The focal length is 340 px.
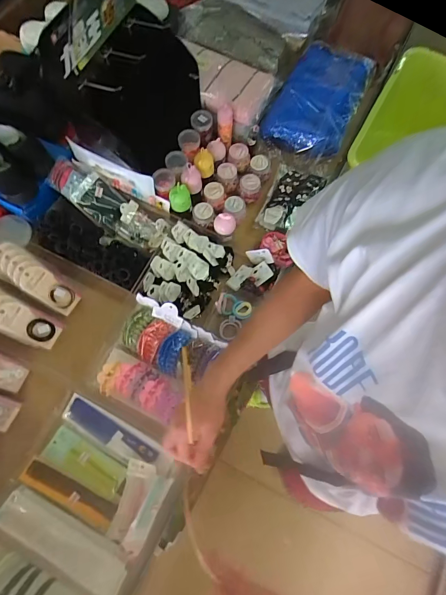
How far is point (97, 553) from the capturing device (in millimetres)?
644

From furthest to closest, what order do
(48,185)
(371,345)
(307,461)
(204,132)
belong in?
(204,132)
(48,185)
(307,461)
(371,345)

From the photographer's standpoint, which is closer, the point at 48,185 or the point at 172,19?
the point at 48,185

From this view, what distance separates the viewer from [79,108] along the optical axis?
33.94 inches

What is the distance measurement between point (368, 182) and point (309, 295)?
24.1 centimetres

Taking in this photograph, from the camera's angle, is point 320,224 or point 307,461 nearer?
point 320,224

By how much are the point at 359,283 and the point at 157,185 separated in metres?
0.69

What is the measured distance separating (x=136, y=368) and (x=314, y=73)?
101.0 cm

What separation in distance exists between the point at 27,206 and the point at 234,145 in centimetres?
54.6

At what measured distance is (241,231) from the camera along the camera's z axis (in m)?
0.90

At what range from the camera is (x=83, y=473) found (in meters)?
0.70

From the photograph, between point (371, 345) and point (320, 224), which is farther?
point (320, 224)

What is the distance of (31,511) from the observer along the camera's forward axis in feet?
2.15

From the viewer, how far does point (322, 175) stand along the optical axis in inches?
37.98

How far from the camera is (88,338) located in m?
0.84

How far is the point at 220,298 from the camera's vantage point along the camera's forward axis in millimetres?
814

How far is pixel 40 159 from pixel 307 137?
0.68 m

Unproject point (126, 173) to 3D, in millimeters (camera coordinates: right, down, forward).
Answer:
(-228, -292, 798)

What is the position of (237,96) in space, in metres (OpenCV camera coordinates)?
(0.040, -0.540, 0.910)

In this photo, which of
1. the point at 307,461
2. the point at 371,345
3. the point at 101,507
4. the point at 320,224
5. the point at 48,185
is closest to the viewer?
the point at 371,345

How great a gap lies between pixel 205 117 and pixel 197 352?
61.9 cm

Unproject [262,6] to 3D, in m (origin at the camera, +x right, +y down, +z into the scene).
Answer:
(0.130, -0.953, 1.108)

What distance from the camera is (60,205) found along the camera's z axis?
806 mm
